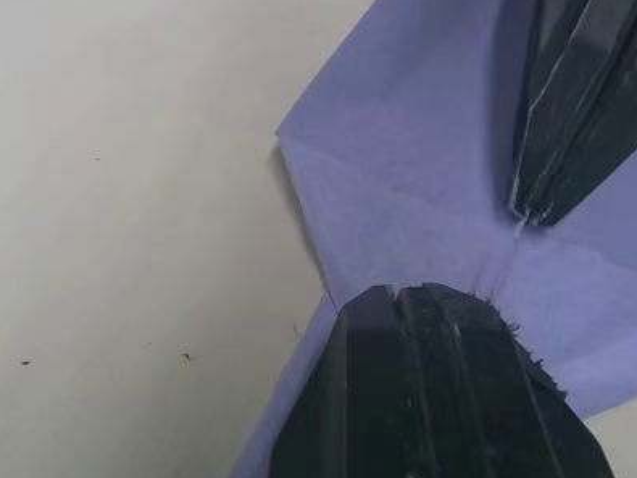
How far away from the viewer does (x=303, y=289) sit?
0.10 m

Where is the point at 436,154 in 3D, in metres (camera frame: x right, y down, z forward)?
(0.020, -0.015, 0.108)

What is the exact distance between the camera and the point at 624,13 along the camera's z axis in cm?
9.2

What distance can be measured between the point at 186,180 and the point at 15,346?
0.118ft

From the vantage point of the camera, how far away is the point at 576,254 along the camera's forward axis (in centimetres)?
10.1

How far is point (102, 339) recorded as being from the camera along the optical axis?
9.4 centimetres

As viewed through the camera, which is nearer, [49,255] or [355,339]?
[355,339]

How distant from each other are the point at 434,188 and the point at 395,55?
0.094 feet

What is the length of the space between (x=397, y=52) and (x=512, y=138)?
0.090 ft

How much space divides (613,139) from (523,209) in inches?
0.67

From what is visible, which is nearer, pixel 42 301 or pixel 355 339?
pixel 355 339

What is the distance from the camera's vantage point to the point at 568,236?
0.335 ft

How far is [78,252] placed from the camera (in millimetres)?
101

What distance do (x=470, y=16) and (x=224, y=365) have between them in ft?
0.26

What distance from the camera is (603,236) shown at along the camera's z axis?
102mm

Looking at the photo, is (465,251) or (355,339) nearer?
(355,339)

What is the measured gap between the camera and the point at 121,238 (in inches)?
4.02

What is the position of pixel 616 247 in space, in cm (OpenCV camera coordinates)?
(4.9, 0.1, 10.2)

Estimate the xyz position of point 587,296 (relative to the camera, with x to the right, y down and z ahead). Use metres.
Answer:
(0.043, 0.009, 0.099)

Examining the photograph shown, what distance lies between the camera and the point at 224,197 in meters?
0.10

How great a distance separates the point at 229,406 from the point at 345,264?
0.03 m
